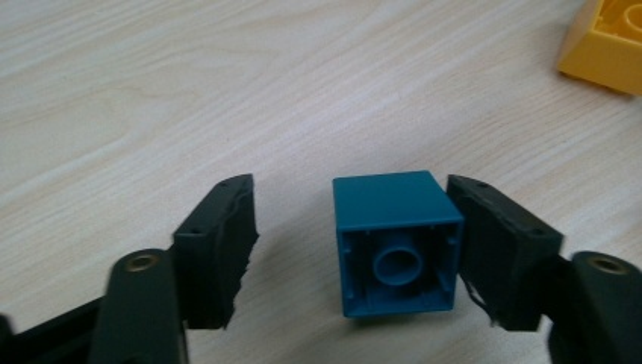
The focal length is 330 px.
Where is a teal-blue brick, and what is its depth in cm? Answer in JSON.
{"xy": [394, 235], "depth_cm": 7.7}
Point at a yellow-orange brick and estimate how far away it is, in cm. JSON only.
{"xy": [606, 41], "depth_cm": 10.9}
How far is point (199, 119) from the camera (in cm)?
13.6
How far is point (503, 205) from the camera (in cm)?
7.2
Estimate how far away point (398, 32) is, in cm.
14.3
